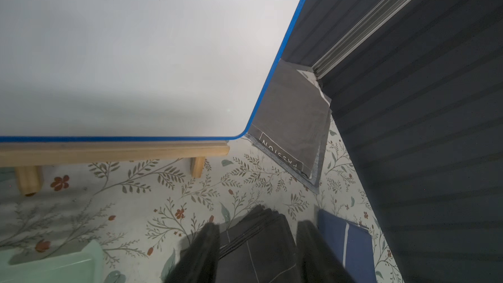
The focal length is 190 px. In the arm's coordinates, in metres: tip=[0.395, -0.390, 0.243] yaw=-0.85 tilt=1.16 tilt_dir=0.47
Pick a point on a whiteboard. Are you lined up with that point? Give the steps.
Whiteboard: pixel (133, 43)
Where the gripper would land, going straight down: (174, 253)
Gap right in the image ~ -0.095 m
Gap up in the image ~ 0.121 m
Image right, in the arm's axes = (cos(yaw), sin(yaw)) = (cos(-0.85), sin(-0.85)) = (0.660, -0.751)
Image up, in the arm's axes = (-sin(yaw), cos(yaw)) = (0.751, 0.660)
Move = gap right * image right + gap up * image up = -0.095 * (0.660, -0.751) + 0.121 * (0.751, 0.660) = (0.028, 0.151) m
Target = tip + move = (0.395, -0.390) + (0.028, 0.151) = (0.423, -0.239) m
Length of the move = sqrt(0.028**2 + 0.151**2) = 0.154 m
Lined up (within 0.02 m)? 0.154 >= 0.02, so no
